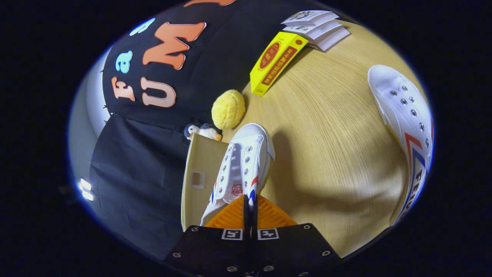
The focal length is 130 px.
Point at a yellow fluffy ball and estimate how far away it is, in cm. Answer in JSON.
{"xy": [228, 108], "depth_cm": 43.1}
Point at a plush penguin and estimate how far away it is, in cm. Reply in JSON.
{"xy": [205, 130], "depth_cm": 64.7}
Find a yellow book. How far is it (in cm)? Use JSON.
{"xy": [262, 80], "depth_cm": 33.5}
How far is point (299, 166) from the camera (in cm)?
20.3
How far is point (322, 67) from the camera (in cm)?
19.5
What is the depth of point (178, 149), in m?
1.031
